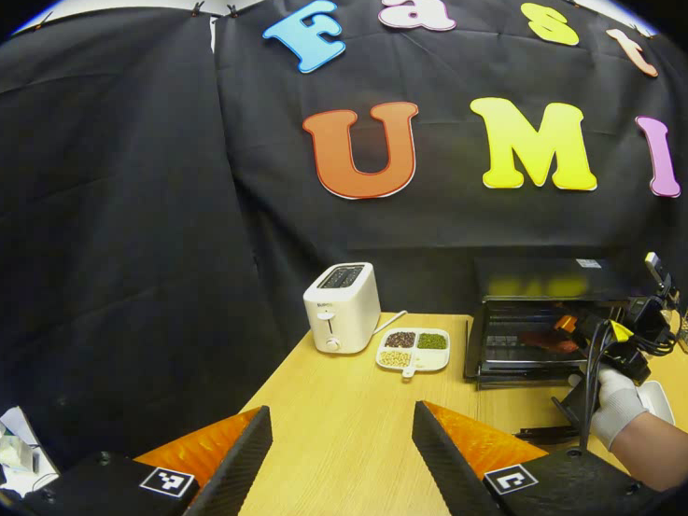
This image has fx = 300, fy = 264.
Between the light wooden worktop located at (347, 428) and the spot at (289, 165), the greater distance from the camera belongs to the spot at (289, 165).
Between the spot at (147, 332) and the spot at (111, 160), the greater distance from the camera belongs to the spot at (147, 332).
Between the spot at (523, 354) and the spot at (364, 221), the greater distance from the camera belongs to the spot at (364, 221).
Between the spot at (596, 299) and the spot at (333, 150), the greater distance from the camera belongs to the spot at (333, 150).
